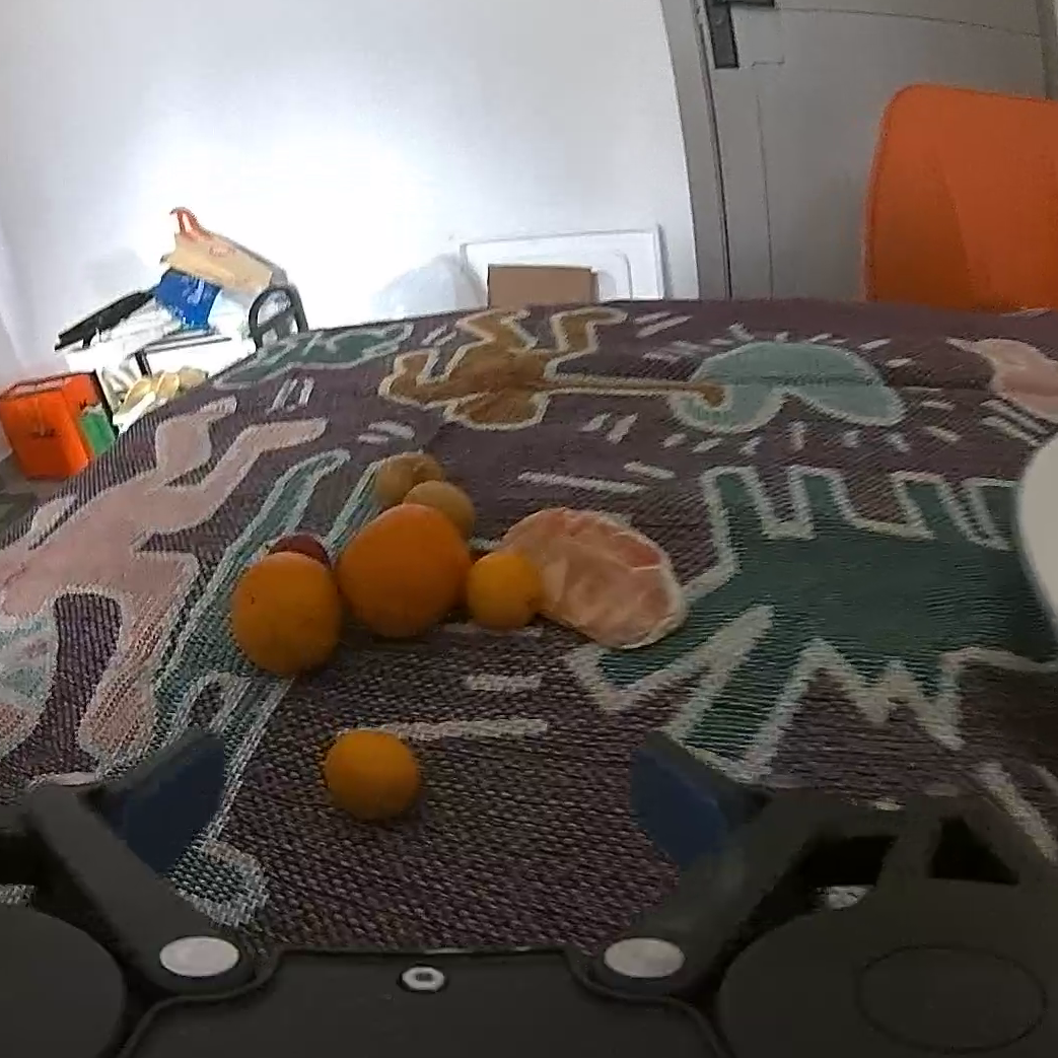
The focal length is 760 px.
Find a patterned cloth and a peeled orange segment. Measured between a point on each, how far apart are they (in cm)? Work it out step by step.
Patterned cloth: at (822, 468), depth ≈ 27.8 cm
Peeled orange segment: at (608, 581), depth ≈ 23.1 cm
Offset across the image ≈ 11.4 cm
Depth offset = 27.8 − 23.1 = 4.7 cm
Distance = √(offset across the image² + depth offset²) = √(11.4² + 4.7²) = 12.3 cm
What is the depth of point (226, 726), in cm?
23.0
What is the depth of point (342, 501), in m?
0.330
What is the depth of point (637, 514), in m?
0.274
